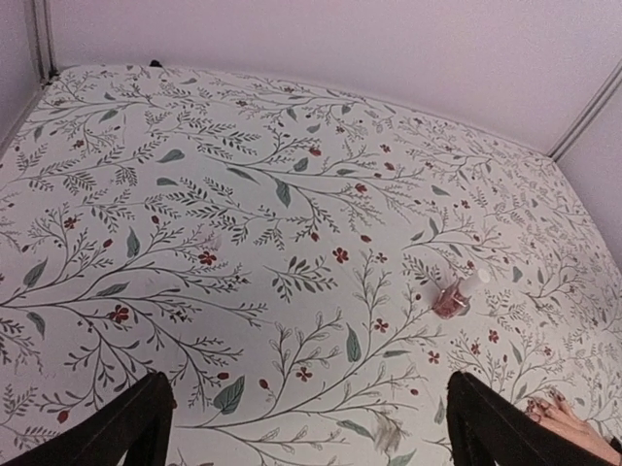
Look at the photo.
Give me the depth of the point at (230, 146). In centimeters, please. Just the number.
37.2

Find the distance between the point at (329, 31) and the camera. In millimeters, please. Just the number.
463

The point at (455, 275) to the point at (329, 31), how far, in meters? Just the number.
0.406

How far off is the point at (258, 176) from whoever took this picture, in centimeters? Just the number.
35.5

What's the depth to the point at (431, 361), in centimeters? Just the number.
27.9

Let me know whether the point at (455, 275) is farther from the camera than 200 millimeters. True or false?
True

